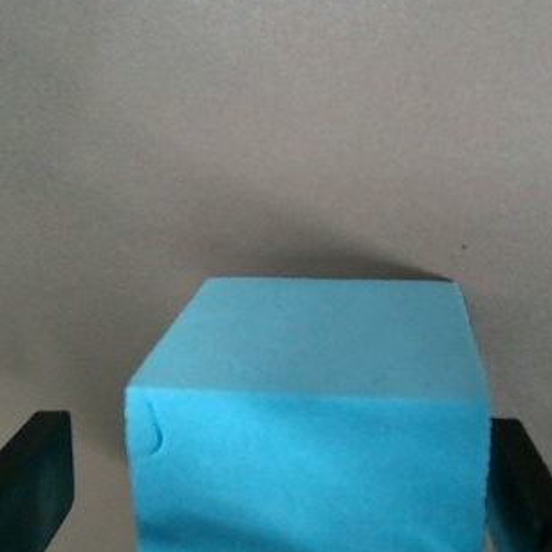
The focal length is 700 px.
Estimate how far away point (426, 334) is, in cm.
14.0
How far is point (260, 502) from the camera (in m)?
0.119
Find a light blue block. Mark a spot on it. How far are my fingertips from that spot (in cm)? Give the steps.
Where the fingertips would meet: pixel (279, 452), depth ~ 16.4 cm
Light blue block: pixel (307, 415), depth ~ 11.6 cm
Forward = object depth - fingertip depth = 11.6 - 16.4 = -4.8 cm
Right of the fingertips ~ 0.8 cm
Down from the fingertips ~ -2.5 cm
Total distance = sqrt(forward**2 + right**2 + down**2) = sqrt((-4.8)**2 + 0.8**2 + (-2.5)**2) = 5.5 cm
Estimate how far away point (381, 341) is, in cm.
13.6
